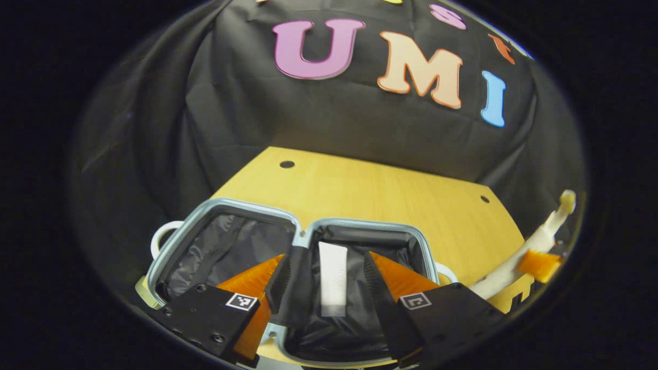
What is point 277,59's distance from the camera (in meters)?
0.425

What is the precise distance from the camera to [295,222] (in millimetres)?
301

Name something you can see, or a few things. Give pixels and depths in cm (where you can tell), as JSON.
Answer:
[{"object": "white tube", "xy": [333, 292]}, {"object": "pump bottle", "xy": [539, 241]}, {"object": "wooden table", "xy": [387, 186], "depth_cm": 55.4}, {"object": "suitcase", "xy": [236, 204], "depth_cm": 31.6}]

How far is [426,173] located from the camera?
67.4 centimetres

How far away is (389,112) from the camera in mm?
534

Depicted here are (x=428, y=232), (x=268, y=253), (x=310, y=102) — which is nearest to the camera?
(x=268, y=253)

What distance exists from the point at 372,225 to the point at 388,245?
7.0 cm

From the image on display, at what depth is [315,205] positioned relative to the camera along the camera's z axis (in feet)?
1.456

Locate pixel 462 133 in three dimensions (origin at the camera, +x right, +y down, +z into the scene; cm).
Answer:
(54.1, -23.6, 52.2)

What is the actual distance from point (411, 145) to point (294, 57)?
0.566 meters

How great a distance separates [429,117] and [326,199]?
0.501 meters

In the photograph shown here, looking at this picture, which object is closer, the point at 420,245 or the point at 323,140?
the point at 420,245

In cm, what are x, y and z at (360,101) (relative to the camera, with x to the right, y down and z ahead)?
(10.9, -32.2, 52.1)

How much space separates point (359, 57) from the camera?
0.406 metres

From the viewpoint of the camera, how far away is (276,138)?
0.661m

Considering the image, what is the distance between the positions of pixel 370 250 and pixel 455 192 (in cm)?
51.3

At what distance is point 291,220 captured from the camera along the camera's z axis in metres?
0.307
